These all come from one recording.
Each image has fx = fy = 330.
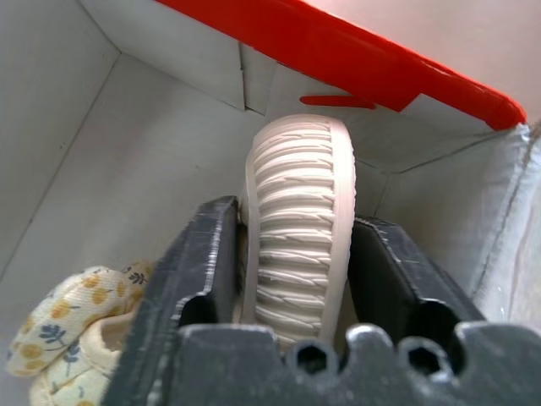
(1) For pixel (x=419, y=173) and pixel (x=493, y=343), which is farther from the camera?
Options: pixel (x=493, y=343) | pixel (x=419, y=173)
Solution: pixel (x=419, y=173)
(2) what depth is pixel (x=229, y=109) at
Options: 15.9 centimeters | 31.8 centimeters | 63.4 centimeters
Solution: 15.9 centimeters
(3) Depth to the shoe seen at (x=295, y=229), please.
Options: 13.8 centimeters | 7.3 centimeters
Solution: 7.3 centimeters
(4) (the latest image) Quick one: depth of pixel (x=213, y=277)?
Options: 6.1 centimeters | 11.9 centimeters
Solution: 6.1 centimeters
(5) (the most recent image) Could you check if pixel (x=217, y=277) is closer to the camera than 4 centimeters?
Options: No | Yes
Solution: No
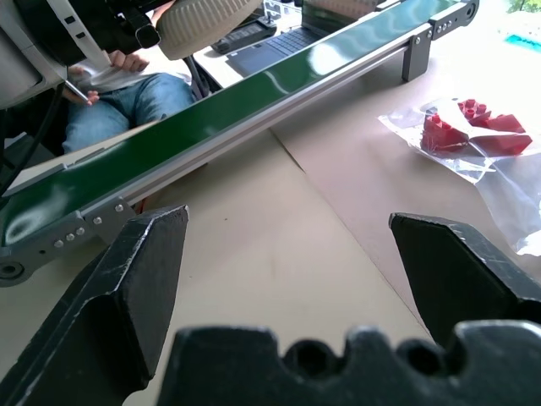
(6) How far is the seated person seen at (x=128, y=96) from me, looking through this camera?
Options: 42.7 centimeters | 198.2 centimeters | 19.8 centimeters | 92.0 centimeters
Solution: 92.0 centimeters
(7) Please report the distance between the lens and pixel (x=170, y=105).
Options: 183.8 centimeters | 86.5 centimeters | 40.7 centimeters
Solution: 86.5 centimeters
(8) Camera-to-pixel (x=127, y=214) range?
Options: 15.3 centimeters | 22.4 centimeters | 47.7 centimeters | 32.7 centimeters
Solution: 32.7 centimeters
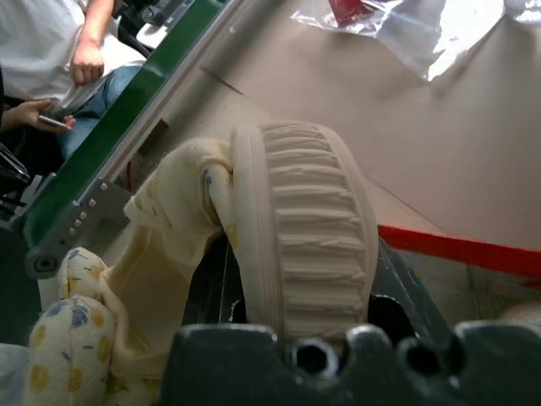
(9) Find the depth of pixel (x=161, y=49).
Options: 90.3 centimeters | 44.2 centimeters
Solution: 44.2 centimeters
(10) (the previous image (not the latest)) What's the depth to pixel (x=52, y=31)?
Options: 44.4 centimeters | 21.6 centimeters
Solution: 21.6 centimeters
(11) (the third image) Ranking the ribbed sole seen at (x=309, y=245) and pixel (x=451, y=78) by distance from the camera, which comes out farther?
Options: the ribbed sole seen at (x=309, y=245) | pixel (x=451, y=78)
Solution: pixel (x=451, y=78)
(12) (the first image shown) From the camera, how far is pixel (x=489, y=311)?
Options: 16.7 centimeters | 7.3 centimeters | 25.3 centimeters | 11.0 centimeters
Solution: 7.3 centimeters
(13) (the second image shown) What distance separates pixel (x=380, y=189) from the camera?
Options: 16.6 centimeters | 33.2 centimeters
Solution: 33.2 centimeters
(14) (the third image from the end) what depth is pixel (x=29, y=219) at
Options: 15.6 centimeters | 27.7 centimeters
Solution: 15.6 centimeters
